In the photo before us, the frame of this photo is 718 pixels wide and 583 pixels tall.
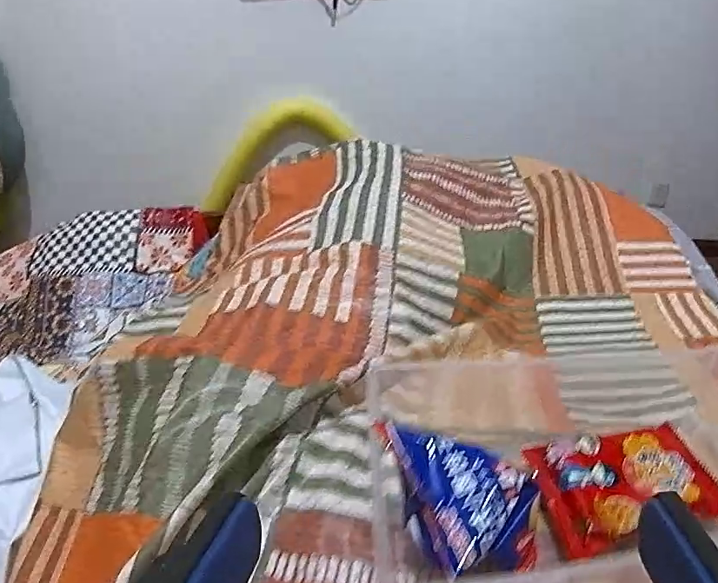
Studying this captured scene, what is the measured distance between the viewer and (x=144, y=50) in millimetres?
1306

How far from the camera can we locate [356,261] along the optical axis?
56.6 cm

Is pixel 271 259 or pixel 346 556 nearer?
pixel 346 556

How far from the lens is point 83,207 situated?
150.9 centimetres

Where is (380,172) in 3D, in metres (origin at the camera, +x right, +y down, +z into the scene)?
(0.026, -0.160, 0.708)

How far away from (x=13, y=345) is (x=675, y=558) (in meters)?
0.89

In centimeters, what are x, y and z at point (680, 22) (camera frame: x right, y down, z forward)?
(97.6, -91.6, 134.3)

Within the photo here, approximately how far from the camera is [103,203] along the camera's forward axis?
1.51m

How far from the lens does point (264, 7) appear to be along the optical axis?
4.240 feet

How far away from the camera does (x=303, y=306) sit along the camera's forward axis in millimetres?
530

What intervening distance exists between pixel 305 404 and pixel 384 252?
0.880ft

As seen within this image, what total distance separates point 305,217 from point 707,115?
1623mm

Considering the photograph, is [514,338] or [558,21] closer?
[514,338]

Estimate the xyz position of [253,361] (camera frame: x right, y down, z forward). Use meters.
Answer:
(-0.076, 0.049, 0.376)

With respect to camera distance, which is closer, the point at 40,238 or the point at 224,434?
the point at 224,434

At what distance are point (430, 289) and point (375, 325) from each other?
3.27 inches

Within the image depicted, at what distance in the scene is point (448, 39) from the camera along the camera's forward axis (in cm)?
138.1

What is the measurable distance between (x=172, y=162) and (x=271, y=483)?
1.37 m

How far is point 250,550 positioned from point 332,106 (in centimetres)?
148.1

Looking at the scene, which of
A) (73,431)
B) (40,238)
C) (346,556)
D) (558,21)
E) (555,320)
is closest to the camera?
(346,556)

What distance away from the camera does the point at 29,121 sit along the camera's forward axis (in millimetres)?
1337

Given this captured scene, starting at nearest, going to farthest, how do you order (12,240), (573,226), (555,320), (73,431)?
1. (73,431)
2. (555,320)
3. (573,226)
4. (12,240)

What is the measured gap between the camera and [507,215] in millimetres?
706
